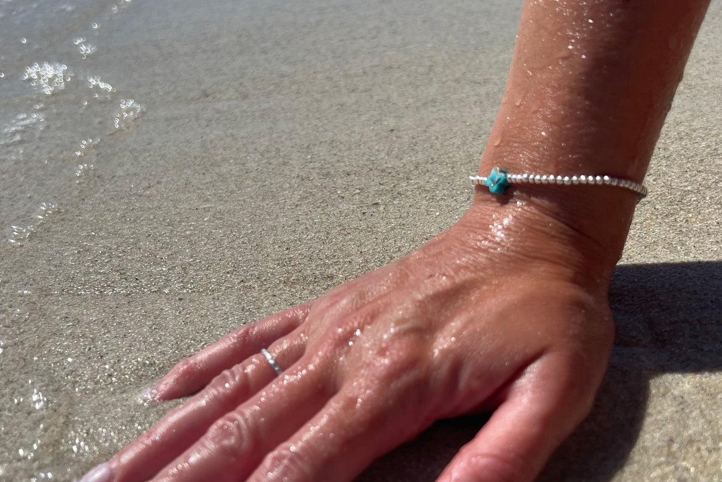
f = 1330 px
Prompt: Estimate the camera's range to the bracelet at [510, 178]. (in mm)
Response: about 446 mm

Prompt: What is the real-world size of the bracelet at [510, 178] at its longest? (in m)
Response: about 0.06 m

